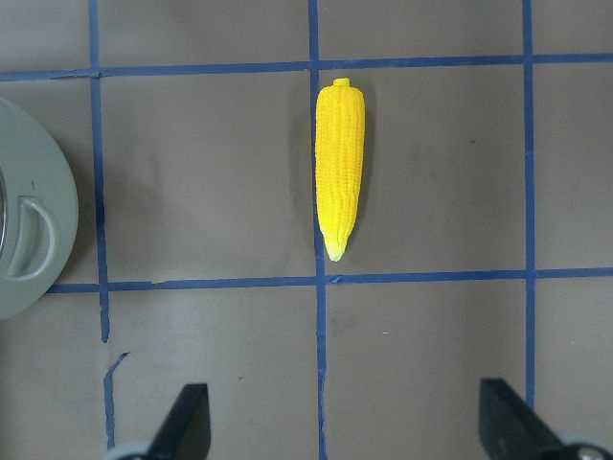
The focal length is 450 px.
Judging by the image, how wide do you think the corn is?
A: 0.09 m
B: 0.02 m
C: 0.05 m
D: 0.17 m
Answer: C
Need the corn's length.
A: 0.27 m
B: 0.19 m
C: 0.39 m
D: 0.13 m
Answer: B
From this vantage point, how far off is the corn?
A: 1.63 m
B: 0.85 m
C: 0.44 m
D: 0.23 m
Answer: C
